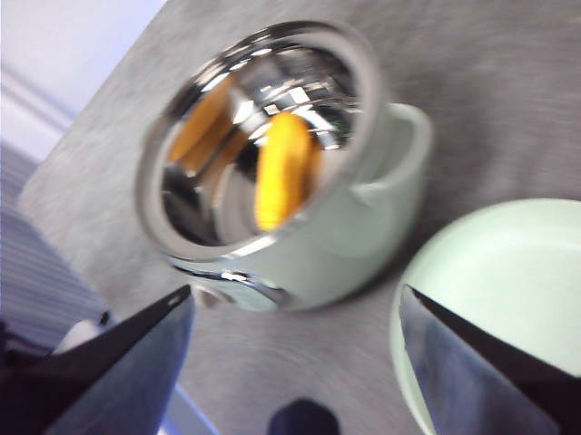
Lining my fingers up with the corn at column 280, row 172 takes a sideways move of 1.5 cm to the left.
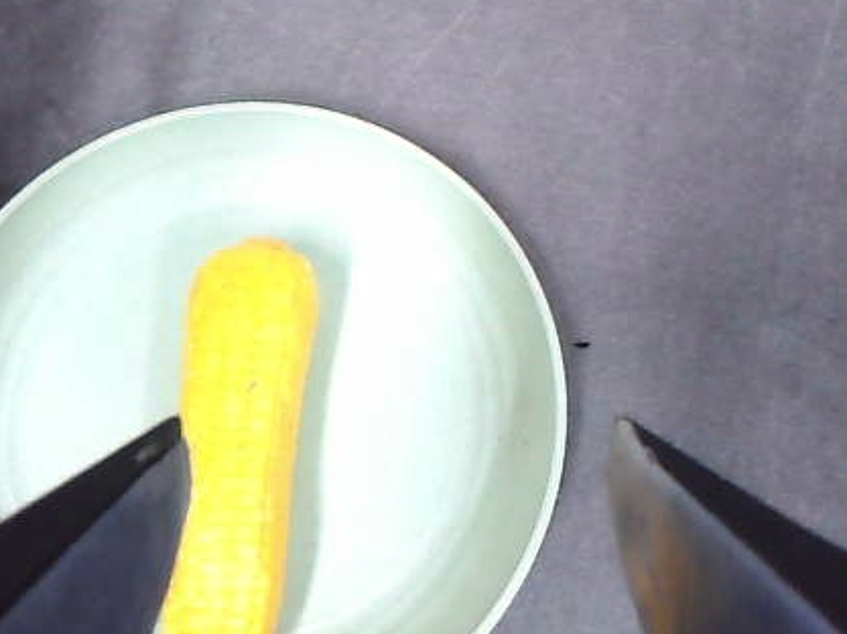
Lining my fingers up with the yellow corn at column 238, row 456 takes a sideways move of 4.5 cm to the left.
